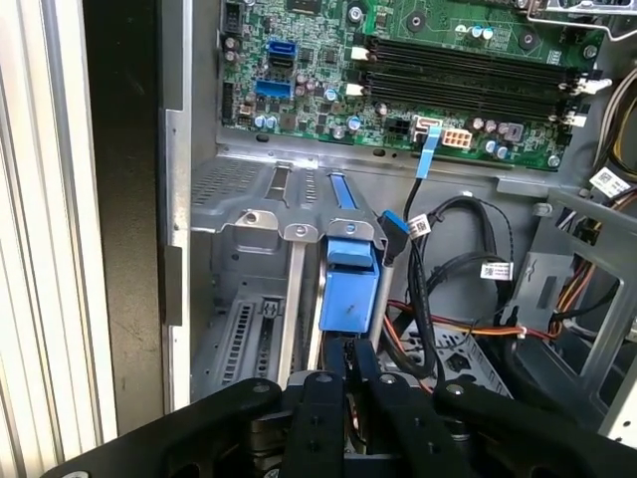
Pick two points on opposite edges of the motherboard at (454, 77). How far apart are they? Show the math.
Real span ≈ 23.4 cm
Edge pixels: (222, 57), (580, 89)
Span in pixels = √((580 - 222)² + (89 - 57)²) = 359 px
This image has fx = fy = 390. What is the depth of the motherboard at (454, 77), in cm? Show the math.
Depth = focal length × real span / span in pixels = 390 × 23.4 / 359 = 25.4 cm
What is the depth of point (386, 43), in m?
0.250
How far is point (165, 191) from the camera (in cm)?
12.9
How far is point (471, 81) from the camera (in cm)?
26.1
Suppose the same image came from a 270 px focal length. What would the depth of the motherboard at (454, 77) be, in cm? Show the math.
Depth = focal length × real span / span in pixels = 270 × 23.4 / 359 = 17.6 cm
